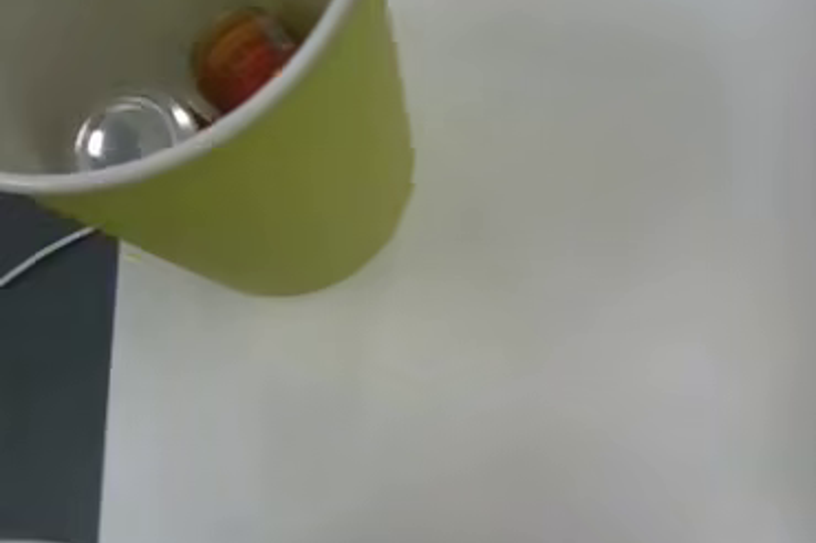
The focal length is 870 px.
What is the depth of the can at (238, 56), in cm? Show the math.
Actual size ~ 5.7 cm
Edges: (199, 88), (278, 25)
Size in pixels = sqrt((278 - 199)**2 + (88 - 25)**2) = 101 px
Depth = focal length * actual size / size in pixels = 870 * 5.7 / 101 = 49.1 cm
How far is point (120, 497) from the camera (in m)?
0.493
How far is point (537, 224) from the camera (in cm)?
51.7
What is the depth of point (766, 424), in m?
0.487
